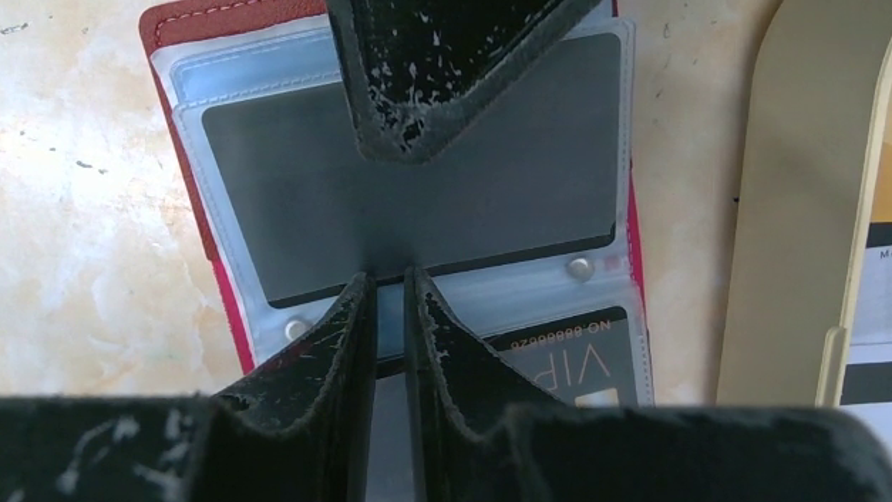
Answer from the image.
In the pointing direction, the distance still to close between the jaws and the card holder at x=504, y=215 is 0.007 meters.
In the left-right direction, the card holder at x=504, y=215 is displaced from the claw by 0.026 meters right.
